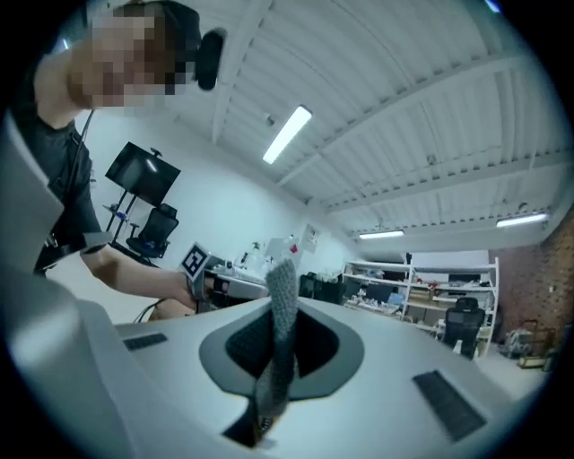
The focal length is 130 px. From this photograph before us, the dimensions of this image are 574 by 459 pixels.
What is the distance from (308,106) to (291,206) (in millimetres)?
2075

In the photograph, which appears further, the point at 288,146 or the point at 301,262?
the point at 301,262

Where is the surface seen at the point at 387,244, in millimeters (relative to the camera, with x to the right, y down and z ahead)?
(3150, 507, 3654)

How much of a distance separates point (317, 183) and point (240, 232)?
6.232ft

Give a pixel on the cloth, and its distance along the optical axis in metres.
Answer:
(282, 322), 0.077 metres

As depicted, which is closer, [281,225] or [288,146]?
[288,146]

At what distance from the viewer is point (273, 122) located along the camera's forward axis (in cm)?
153.6

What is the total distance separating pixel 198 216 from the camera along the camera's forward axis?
2185 millimetres

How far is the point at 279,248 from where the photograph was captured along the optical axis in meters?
2.492

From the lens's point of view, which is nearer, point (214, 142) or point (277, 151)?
point (277, 151)

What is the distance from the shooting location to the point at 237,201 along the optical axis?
2570 mm

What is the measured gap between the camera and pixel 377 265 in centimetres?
314.3

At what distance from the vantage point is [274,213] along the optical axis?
295.1cm

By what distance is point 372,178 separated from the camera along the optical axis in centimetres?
215.5

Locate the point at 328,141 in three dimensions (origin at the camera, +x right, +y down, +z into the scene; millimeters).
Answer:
(635, -1330, 1816)

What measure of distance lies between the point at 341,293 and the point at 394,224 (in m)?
2.610

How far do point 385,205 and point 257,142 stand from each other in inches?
116.14

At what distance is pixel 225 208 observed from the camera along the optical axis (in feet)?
8.028
